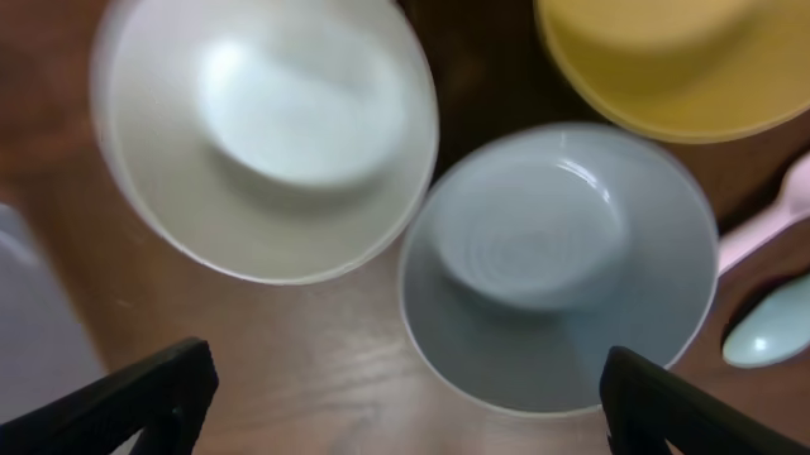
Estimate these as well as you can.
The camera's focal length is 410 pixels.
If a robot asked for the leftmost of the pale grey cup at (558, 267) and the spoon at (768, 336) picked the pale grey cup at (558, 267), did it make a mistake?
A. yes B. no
B

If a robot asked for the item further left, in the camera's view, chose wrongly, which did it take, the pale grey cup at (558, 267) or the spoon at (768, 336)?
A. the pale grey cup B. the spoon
B

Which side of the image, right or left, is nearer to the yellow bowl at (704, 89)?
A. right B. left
A

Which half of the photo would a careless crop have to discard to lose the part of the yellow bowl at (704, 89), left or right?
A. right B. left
A

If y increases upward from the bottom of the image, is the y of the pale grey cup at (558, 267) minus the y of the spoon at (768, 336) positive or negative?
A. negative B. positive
B

